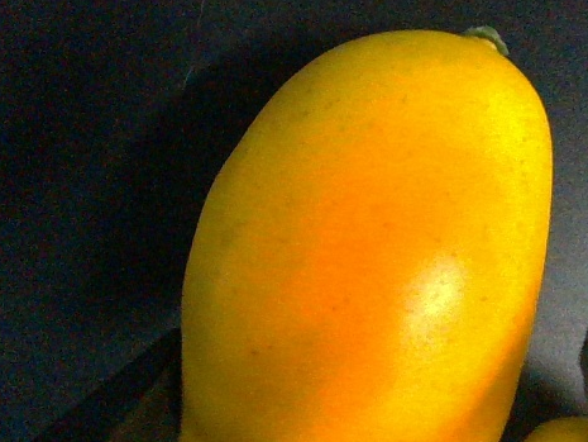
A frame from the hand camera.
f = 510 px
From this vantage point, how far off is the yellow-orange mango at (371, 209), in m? around 0.066 m
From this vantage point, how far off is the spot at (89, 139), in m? around 0.121 m
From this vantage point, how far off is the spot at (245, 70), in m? around 0.114 m
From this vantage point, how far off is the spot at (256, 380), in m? around 0.069 m
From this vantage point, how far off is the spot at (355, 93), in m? around 0.072 m
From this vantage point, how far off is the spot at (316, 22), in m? around 0.111 m
